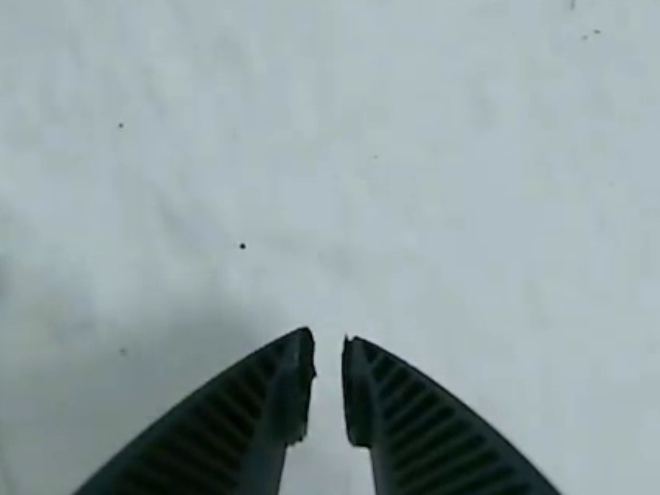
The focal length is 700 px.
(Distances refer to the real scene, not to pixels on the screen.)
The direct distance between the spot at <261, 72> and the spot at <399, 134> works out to 3.5 centimetres.
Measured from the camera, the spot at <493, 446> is 10.2 centimetres away.
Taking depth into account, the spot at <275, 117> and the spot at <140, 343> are 6.0 centimetres apart.
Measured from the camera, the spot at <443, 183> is 16.1 centimetres away.
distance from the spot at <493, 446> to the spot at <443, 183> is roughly 7.4 centimetres
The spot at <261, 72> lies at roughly 16.1 centimetres from the camera.
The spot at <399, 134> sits 16.2 centimetres from the camera.
